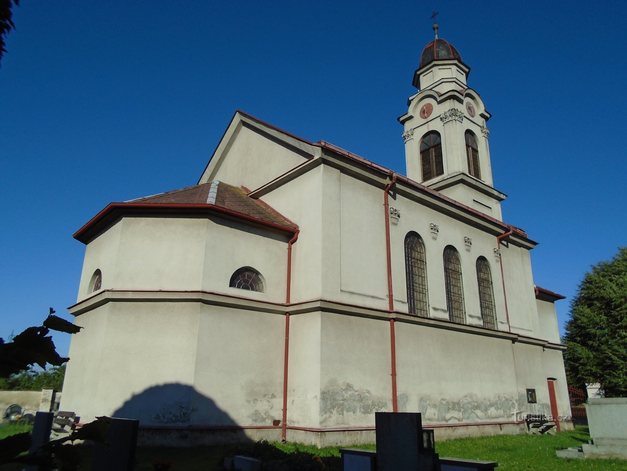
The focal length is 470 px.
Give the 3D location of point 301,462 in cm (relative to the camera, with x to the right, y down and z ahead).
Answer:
(-20, 369, 757)

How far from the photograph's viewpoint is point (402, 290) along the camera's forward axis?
1519 centimetres

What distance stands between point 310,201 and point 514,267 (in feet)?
39.5

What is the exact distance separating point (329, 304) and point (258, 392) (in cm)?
307

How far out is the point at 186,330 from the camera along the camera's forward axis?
1195cm

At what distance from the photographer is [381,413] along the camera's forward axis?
17.5 feet

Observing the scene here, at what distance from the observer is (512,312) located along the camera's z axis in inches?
795

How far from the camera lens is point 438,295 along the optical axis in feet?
54.2

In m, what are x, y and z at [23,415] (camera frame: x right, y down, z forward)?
(-11.37, 7.03, 18.23)

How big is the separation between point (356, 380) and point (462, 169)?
13774 mm

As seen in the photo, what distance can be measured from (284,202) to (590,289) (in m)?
22.7

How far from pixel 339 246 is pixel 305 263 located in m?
1.11

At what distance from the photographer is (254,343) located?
13.0 metres

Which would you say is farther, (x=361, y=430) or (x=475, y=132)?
(x=475, y=132)

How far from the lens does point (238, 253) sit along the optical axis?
44.4 ft

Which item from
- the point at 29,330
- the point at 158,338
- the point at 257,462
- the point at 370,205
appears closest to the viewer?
the point at 29,330

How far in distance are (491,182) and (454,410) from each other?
13.4 m

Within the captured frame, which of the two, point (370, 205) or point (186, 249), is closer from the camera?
point (186, 249)

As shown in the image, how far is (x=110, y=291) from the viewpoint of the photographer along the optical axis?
12266 mm

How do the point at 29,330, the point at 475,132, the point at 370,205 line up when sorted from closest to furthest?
the point at 29,330
the point at 370,205
the point at 475,132

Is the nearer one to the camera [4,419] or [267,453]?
[267,453]

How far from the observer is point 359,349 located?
13.2m

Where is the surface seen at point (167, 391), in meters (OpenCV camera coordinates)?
(-3.58, 3.82, 11.44)
